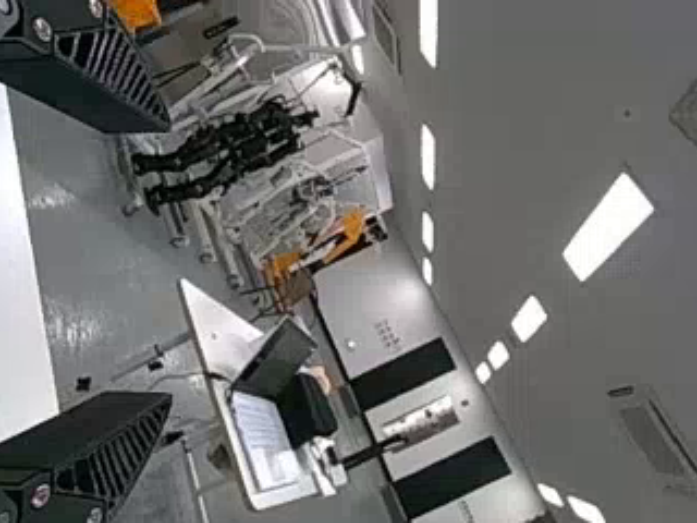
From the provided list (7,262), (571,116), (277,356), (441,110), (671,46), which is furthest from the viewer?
(441,110)

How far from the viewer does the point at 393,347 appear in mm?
7861

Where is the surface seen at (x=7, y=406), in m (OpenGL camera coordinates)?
(-0.311, -0.132, -0.424)

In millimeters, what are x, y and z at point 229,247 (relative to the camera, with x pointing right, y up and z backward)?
(-1265, 151, -5020)

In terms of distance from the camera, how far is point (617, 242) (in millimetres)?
2925

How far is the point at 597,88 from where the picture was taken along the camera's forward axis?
8.488 ft

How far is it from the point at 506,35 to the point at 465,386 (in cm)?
649.2

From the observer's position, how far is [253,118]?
10.479ft

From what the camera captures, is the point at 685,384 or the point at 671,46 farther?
the point at 685,384

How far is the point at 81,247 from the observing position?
2.300m

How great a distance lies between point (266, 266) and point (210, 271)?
8.021 feet

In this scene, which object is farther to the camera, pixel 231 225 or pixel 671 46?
pixel 231 225

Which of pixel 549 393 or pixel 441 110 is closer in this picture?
pixel 441 110

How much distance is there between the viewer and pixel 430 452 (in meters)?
8.235

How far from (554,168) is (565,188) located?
0.160 metres

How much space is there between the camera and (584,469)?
565.6 centimetres

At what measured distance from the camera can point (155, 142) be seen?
369.1cm

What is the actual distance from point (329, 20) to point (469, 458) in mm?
7251

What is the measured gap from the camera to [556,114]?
3072 millimetres

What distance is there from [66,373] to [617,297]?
3.366m

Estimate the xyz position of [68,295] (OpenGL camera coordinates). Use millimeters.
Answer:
(-1214, -147, -2024)

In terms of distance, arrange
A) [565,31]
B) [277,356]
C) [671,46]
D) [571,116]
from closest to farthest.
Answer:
[277,356] → [671,46] → [565,31] → [571,116]

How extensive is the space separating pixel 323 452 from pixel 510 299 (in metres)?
4.211
